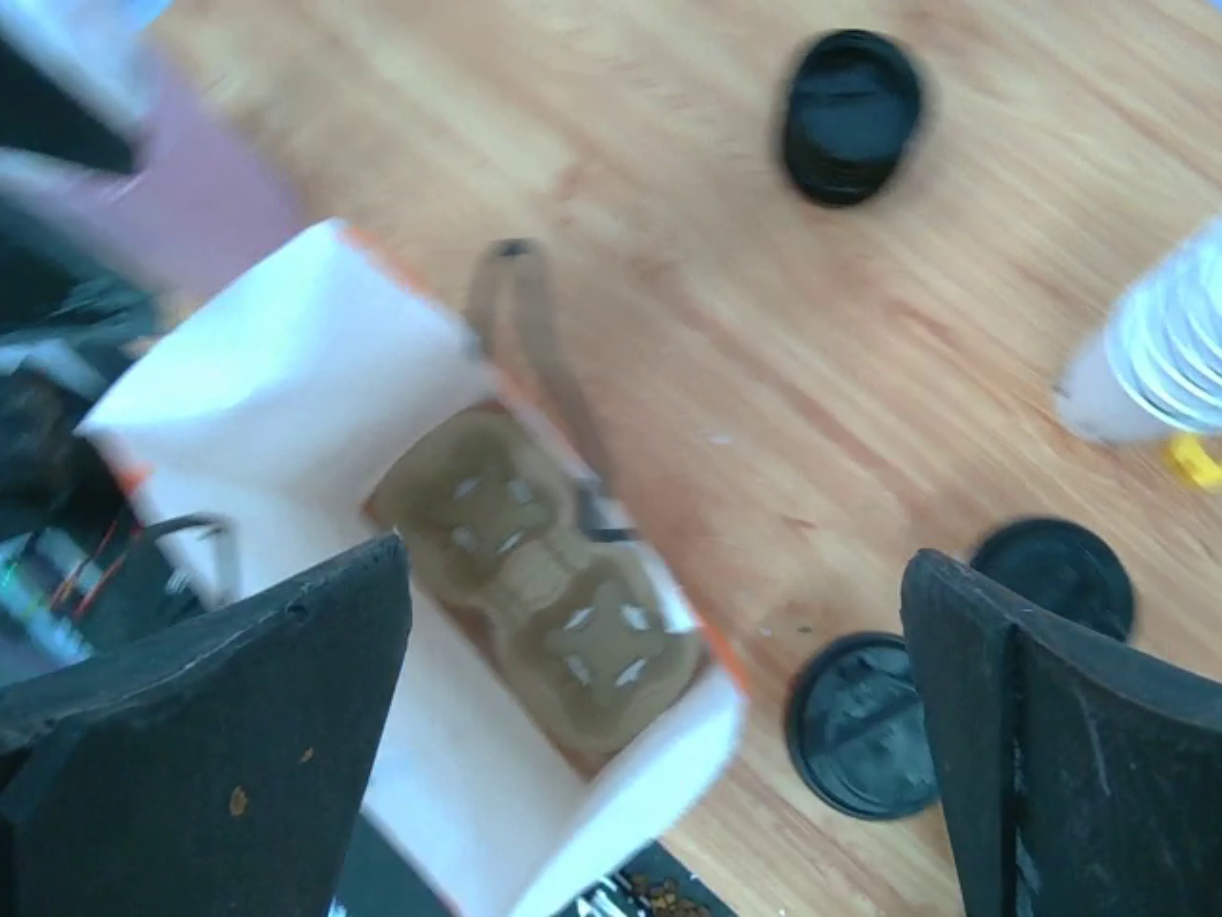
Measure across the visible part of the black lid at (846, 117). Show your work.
Physical size ~ 8.0 cm
Opposite edges: (790, 91), (905, 145)
Size in pixels = sqrt((905 - 790)**2 + (145 - 91)**2) = 127 px
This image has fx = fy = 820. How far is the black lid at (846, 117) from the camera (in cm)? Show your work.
Distance = focal length * physical size / size in pixels = 820 * 8.0 / 127 = 51.7 cm
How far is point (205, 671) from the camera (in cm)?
8.7
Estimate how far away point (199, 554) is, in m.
0.29
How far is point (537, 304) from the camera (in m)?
0.56
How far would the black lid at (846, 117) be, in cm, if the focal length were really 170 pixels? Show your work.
Distance = focal length * physical size / size in pixels = 170 * 8.0 / 127 = 10.7 cm
